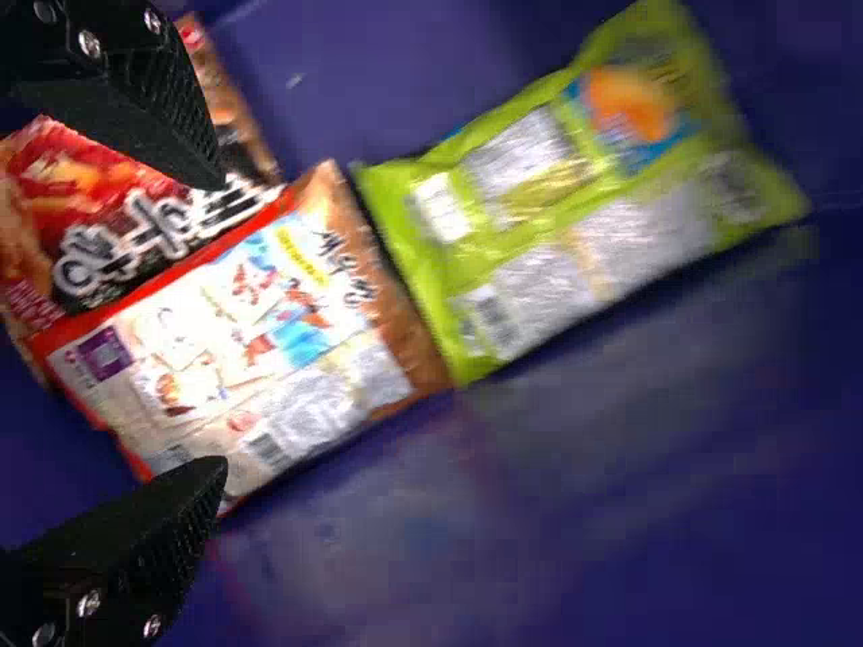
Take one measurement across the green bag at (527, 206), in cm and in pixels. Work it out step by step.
Physical size ≈ 24.1 cm
Endpoints: (401, 270), (729, 104)
Size in pixels = sqrt((729 - 401)^2 + (270 - 104)^2) = 368 px
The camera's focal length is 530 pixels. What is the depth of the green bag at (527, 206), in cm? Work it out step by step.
Depth = focal length * physical size / size in pixels = 530 * 24.1 / 368 = 34.7 cm
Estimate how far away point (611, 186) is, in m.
0.328
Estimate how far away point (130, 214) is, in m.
0.327
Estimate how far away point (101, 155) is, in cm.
31.9
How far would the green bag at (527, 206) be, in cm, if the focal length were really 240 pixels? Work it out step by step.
Depth = focal length * physical size / size in pixels = 240 * 24.1 / 368 = 15.7 cm
